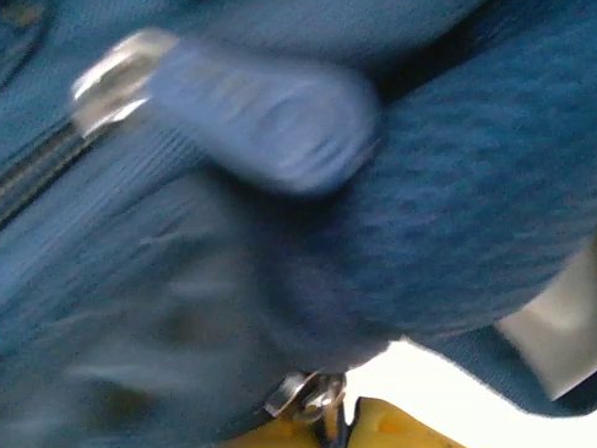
Input: In this picture, how far from the camera is the metal zip slider seen at column 305, row 395?
Output: The metal zip slider seen at column 305, row 395 lies at roughly 7.6 centimeters from the camera.
Input: If I'm looking through this camera, how far away is the spot at pixel column 536, row 117?
Output: The spot at pixel column 536, row 117 has a depth from the camera of 6.1 centimeters.
Input: How far is the spot at pixel column 471, row 98 from where the picture was taken?
Output: The spot at pixel column 471, row 98 has a depth from the camera of 6.4 centimeters.
